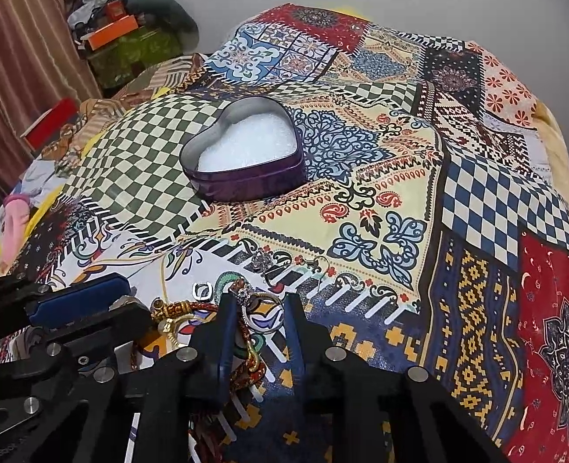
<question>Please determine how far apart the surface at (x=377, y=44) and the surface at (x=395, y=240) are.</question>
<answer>556 mm</answer>
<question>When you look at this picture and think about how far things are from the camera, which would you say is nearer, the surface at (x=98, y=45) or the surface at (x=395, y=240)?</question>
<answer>the surface at (x=395, y=240)</answer>
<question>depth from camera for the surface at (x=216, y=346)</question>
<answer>80 mm</answer>
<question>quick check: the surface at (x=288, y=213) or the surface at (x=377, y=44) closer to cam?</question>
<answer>the surface at (x=288, y=213)</answer>
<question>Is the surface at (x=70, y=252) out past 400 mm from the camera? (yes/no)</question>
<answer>no</answer>
